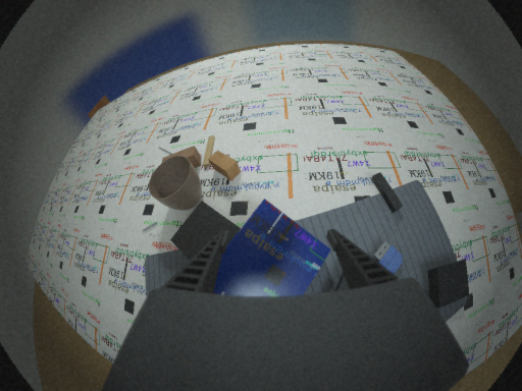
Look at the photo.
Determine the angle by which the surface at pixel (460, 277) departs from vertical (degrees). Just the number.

90

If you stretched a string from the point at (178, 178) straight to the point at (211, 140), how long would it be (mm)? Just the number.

100

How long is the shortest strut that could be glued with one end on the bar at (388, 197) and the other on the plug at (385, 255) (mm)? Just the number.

46

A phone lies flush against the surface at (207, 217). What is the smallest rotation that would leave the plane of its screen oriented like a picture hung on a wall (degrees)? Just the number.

90

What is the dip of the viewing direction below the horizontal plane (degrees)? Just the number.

59

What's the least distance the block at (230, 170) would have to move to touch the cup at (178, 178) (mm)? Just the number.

28

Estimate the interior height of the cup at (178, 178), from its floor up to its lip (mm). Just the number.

56

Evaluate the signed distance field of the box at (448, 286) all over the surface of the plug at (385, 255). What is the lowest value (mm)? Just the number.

49

